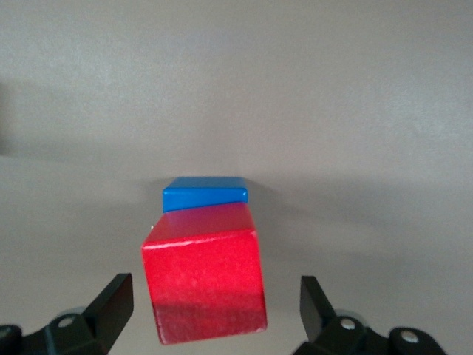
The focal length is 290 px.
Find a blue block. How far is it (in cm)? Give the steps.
Pixel: (205, 194)
Opposite edges: (162, 196), (245, 186)
Apparent size = √((245 - 162)² + (196 - 186)²) = 84 px
Real size ≈ 5.0 cm
Depth = focal length · real size / apparent size = 290 · 5.0 / 84 = 17.3 cm
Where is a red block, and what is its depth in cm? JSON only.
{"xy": [205, 274], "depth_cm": 11.8}
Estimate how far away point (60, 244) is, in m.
0.219
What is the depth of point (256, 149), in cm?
21.1
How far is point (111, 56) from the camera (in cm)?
19.9
